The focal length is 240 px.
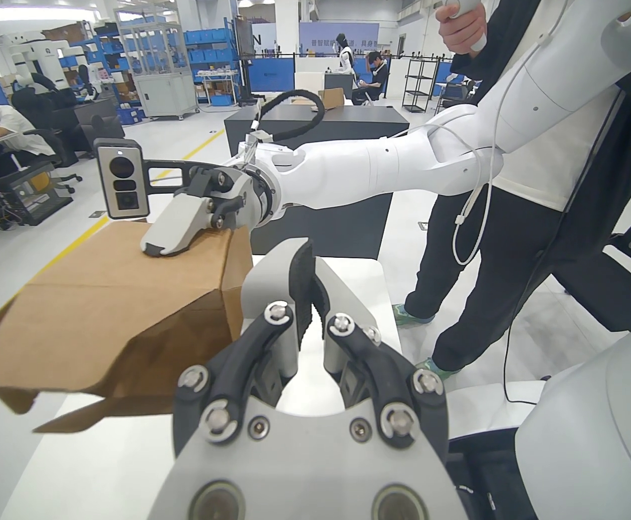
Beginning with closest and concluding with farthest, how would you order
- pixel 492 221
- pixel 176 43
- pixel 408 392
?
pixel 408 392 → pixel 492 221 → pixel 176 43

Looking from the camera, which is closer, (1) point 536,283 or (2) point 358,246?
(1) point 536,283

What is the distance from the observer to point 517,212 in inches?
21.10

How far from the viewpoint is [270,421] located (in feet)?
0.194

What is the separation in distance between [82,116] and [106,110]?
1.568 feet

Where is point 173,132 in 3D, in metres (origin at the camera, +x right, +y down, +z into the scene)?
(-2.483, -2.224, 4.021)

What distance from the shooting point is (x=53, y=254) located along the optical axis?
5.396ft

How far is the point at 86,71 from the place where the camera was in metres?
3.030

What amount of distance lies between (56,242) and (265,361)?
8.715 ft

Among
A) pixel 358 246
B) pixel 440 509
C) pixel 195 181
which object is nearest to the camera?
pixel 440 509

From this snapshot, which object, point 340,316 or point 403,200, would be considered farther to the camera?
point 403,200

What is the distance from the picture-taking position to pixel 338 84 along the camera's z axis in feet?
9.777

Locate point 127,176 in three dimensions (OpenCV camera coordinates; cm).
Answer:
(-16.3, -7.2, 19.7)

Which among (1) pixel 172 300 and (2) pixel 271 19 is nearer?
(1) pixel 172 300

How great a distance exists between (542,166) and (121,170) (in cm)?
68.4

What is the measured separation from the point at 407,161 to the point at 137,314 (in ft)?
1.091

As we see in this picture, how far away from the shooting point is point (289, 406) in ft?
1.244

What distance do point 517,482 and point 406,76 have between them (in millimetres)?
6768

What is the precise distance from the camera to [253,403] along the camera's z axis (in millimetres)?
64

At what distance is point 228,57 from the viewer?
498.9cm

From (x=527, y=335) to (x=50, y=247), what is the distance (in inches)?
129.01

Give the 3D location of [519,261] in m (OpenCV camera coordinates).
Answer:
(0.510, 0.002, 0.588)

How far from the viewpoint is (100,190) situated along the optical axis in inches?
95.60
